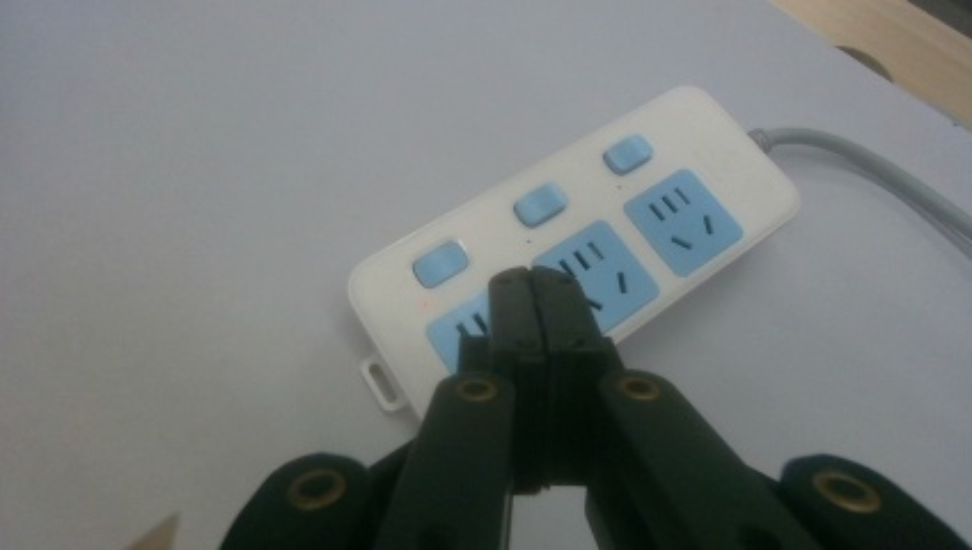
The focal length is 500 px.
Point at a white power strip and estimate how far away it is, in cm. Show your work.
Pixel: (636, 211)
Edges: (363, 368), (762, 152)
Size in the image = sqrt((762 - 363)^2 + (368 - 152)^2) = 454 px
True size ≈ 17.6 cm
Distance from the camera = focal length * true size / size in the image = 500 * 17.6 / 454 = 19.4 cm
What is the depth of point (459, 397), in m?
0.071
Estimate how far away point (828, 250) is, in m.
0.217
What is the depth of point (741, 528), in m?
0.049
